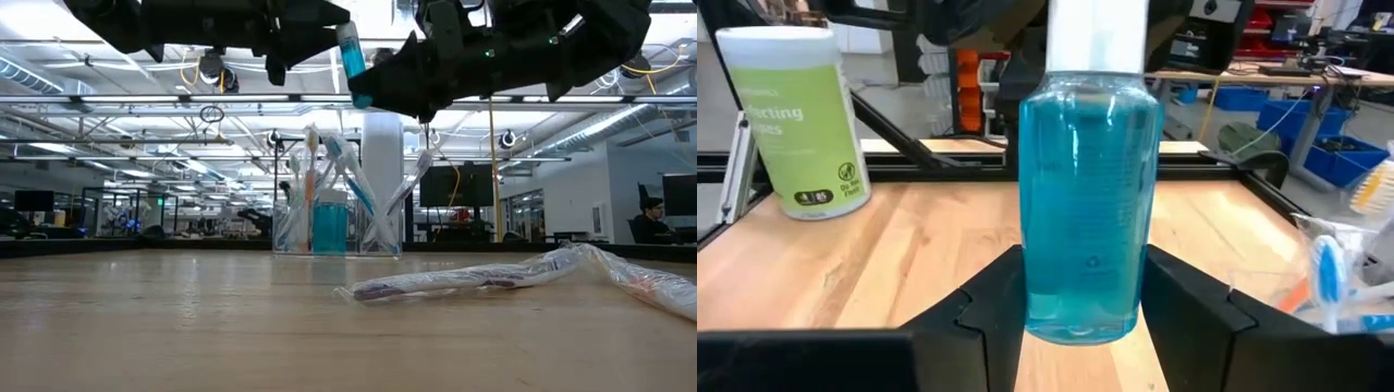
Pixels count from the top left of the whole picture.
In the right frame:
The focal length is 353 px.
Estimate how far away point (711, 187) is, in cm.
50.5
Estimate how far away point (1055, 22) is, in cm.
8.4
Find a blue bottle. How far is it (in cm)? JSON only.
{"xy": [1085, 196], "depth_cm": 8.5}
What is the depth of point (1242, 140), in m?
2.70
